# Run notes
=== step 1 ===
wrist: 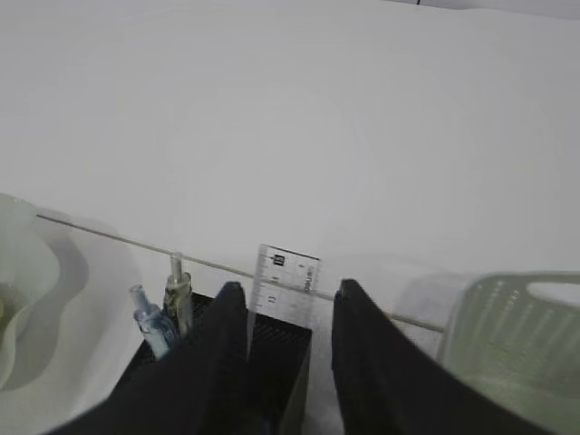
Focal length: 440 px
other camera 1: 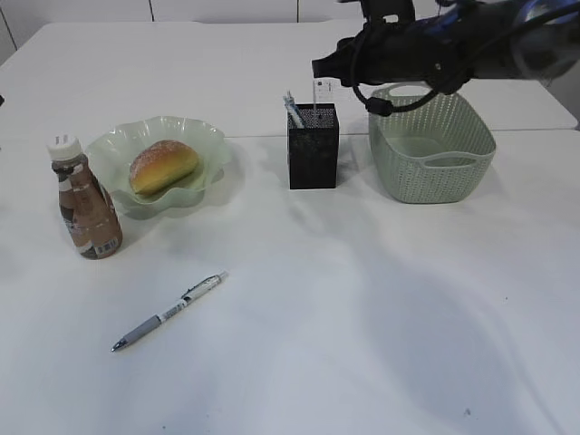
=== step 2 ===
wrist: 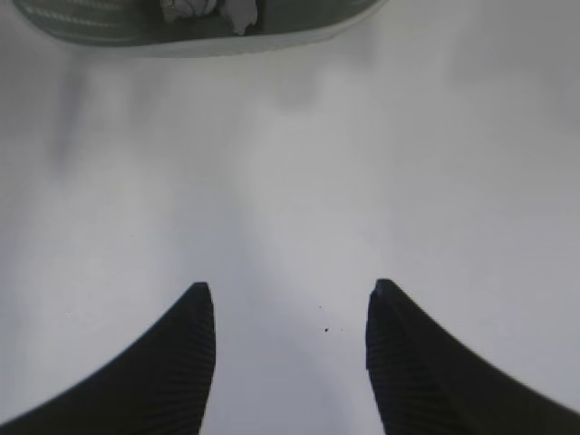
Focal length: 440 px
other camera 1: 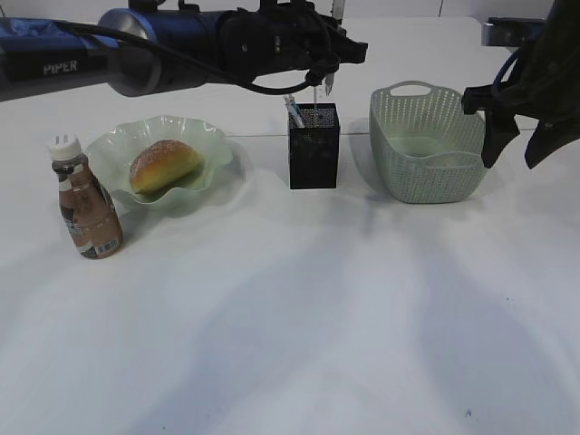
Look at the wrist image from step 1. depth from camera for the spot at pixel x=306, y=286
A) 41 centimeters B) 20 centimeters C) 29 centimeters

B) 20 centimeters

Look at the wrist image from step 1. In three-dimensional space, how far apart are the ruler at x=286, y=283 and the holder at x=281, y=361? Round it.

3 centimeters

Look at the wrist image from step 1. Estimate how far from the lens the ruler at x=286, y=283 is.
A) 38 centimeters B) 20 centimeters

B) 20 centimeters

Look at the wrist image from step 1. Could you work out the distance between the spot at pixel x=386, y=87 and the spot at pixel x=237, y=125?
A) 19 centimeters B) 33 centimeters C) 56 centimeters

A) 19 centimeters

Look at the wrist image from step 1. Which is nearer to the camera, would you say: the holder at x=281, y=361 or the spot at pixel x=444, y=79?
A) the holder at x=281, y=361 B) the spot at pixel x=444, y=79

A) the holder at x=281, y=361

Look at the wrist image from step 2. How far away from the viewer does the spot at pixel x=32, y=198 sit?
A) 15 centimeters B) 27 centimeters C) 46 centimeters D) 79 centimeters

B) 27 centimeters

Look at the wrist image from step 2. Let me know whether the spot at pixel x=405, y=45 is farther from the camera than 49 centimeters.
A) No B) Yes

A) No

